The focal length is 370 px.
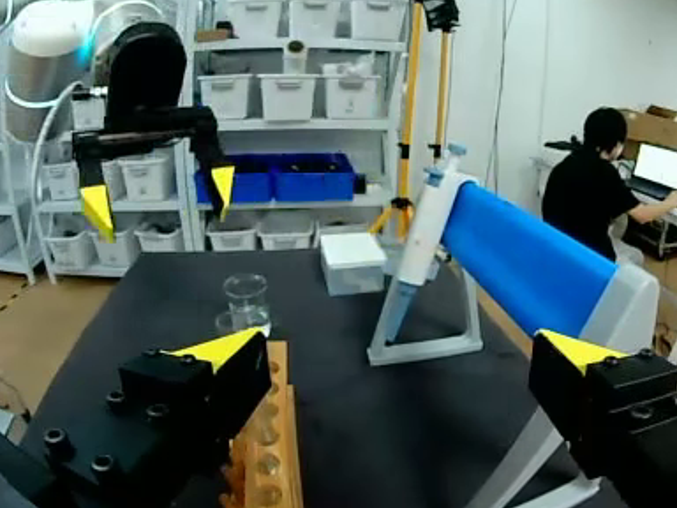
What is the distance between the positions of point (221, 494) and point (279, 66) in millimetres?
2218

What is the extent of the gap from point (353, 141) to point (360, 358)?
2.081 meters

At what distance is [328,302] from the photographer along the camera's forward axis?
2.120 feet

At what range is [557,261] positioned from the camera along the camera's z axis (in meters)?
0.198

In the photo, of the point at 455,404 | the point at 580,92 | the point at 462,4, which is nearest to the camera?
the point at 455,404

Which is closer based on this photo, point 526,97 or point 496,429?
point 496,429

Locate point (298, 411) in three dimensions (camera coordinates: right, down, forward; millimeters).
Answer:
(-53, 190, 419)

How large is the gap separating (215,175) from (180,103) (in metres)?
1.726

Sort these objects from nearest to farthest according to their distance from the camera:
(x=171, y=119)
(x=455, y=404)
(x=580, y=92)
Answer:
1. (x=171, y=119)
2. (x=455, y=404)
3. (x=580, y=92)

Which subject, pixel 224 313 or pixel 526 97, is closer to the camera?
pixel 224 313

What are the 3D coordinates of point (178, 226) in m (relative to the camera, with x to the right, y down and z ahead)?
(-1.011, -0.142, 2.194)

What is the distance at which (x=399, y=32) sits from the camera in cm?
164.6

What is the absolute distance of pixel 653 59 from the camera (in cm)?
221.4

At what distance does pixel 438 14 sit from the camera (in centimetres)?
169.9

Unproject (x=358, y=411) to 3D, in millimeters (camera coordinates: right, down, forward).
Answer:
(18, 189, 417)

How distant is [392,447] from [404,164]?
1619 mm

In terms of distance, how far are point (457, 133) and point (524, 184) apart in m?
0.734

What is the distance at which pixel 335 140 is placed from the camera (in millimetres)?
2381

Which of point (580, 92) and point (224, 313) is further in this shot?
point (580, 92)

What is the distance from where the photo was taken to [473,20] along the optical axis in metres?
2.069

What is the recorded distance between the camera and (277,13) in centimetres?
162.8

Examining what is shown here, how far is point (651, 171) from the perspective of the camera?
4.852 ft

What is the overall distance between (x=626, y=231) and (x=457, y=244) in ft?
10.725
